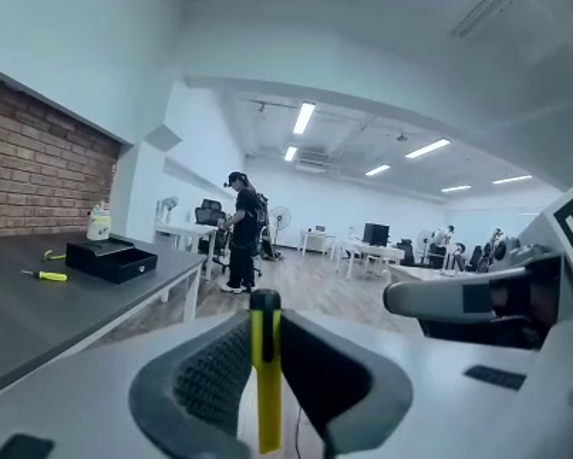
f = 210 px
If I'm looking through this camera, how far away is the spot at pixel [336, 54], in m? Answer in JSON. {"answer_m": 1.51}
1.2 meters — is the spot at pixel [192, 159] closer than that to the camera? Answer in JSON. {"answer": false}
What's the depth of the spot at pixel [141, 87] in this frame, in m? Answer in JSON. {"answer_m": 1.19}
Judge whether the spot at pixel [151, 36] lies more than 2.3 meters away from the camera. Answer in JSON. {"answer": false}
I want to know how far the spot at pixel [327, 290] is from the camera. Report lengths in m. Answer in JSON. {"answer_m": 3.40}
How far back from the lens is the spot at pixel [101, 85], in m? Answer in JSON. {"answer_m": 0.82}
From this vantage point, how far off is the spot at pixel [211, 125], in m? Answer in JSON. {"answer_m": 2.96}
Work out how far the spot at pixel [151, 36] is from the spot at pixel [101, 85]. Report lengths in m. Answer in JSON. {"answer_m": 0.68}
